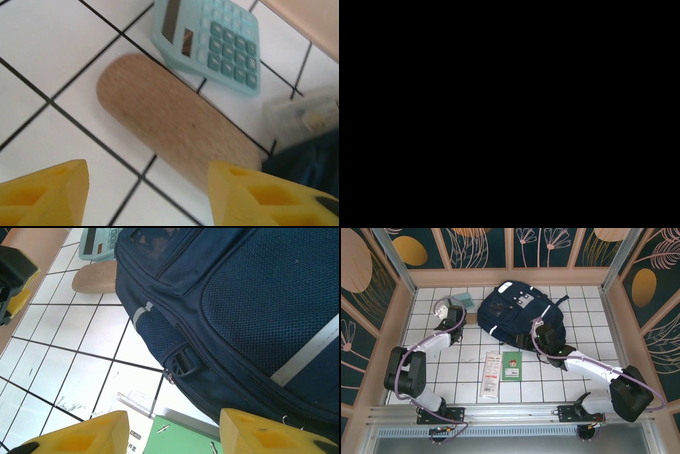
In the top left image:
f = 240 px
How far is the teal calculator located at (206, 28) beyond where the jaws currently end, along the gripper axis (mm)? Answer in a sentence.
Along the gripper's pointing direction, the teal calculator located at (206, 28) lies ahead of the fingertips by 186 millimeters.
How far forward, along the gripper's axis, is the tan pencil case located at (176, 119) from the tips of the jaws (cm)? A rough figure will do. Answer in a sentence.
Only counting the approach direction, the tan pencil case located at (176, 119) is forward of the fingertip plane by 9 centimeters.
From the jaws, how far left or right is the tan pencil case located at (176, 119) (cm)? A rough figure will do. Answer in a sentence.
Measured sideways from the fingers, the position of the tan pencil case located at (176, 119) is 2 centimeters to the right.
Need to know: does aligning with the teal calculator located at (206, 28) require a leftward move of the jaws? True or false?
False
